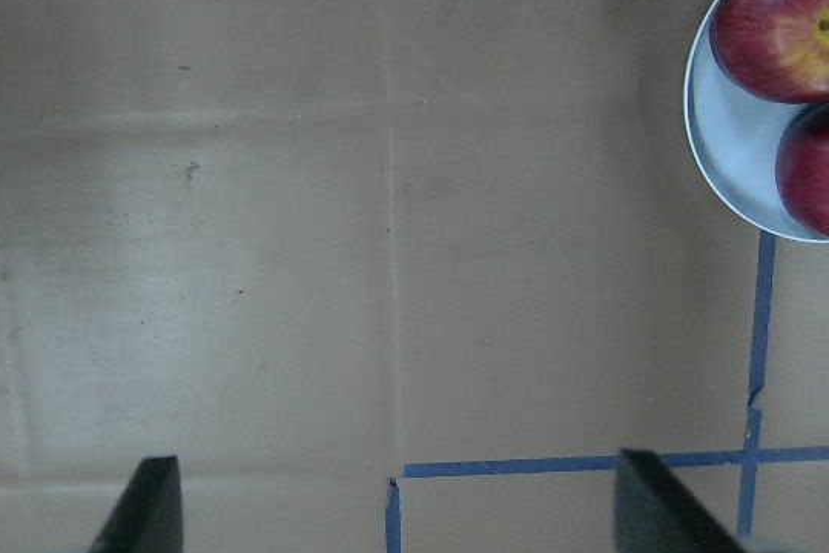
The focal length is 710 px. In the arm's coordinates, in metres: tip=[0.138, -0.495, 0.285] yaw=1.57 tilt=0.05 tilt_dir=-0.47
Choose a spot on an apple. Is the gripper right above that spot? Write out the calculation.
Apple: pixel (769, 28)
Where the gripper would land: (372, 244)
Error right in the picture ≈ 0.194 m
Error up in the picture ≈ 0.120 m
Picture right, in the arm's axes = (cos(yaw), sin(yaw)) = (cos(1.57), sin(1.57)) = (0.001, 1.000)
Picture up, in the arm's axes = (-sin(yaw), cos(yaw)) = (-1.000, 0.001)
Move = error right · picture right + error up · picture up = 0.194 · (0.001, 1.000) + 0.120 · (-1.000, 0.001) = (-0.120, 0.194) m
New position = tip + move = (0.138, -0.495) + (-0.120, 0.194) = (0.018, -0.301) m
Length of the move = √((-0.120)² + 0.194²) = 0.228 m
Lined up (within 0.02 m)? 0.228 ≥ 0.02, so no
